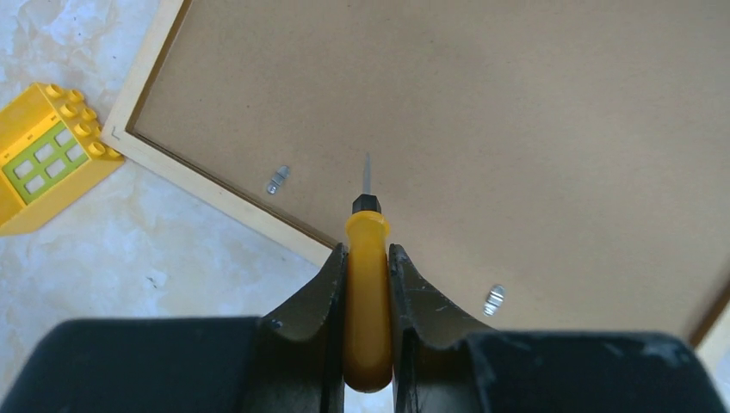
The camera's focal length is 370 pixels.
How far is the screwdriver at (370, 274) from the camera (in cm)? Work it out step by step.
Real span: about 1.4 cm
Edge pixels: (347, 274), (388, 274)
Apparent span = 388 - 347 = 41 px
Depth = focal length * real span / apparent span = 370 * 1.4 / 41 = 12.6 cm
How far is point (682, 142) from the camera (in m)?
0.24
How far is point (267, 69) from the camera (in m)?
0.26
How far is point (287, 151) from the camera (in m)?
0.26
